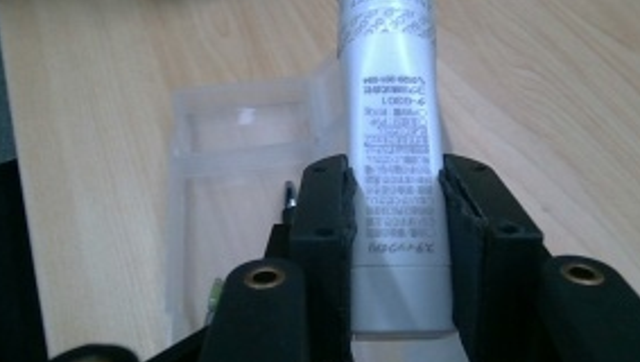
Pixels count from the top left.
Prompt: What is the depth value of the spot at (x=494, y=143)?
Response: 26.0 centimeters

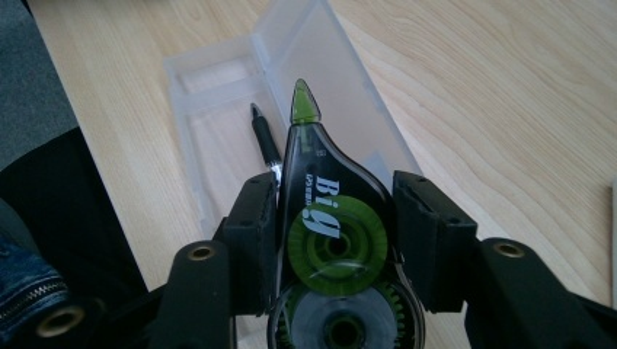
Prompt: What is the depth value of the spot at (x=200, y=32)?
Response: 27.9 centimeters

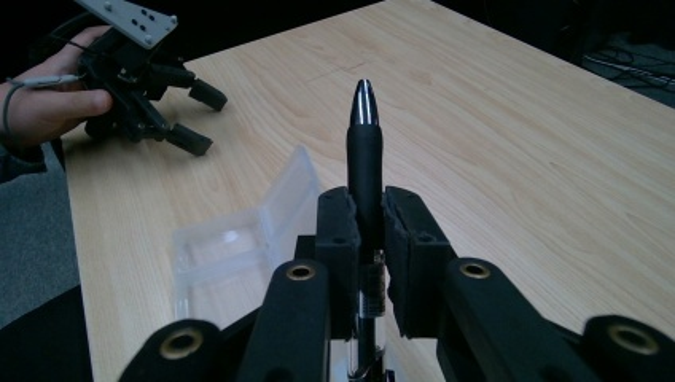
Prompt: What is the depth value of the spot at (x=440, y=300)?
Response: 7.6 centimeters

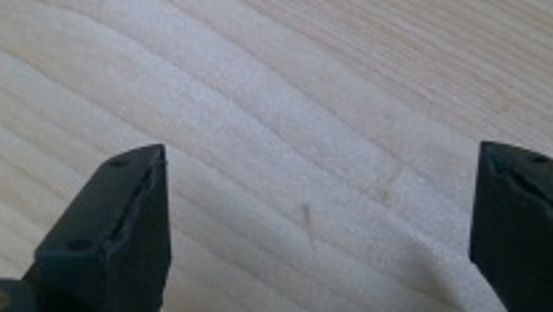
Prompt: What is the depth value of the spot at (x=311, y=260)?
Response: 11.7 centimeters

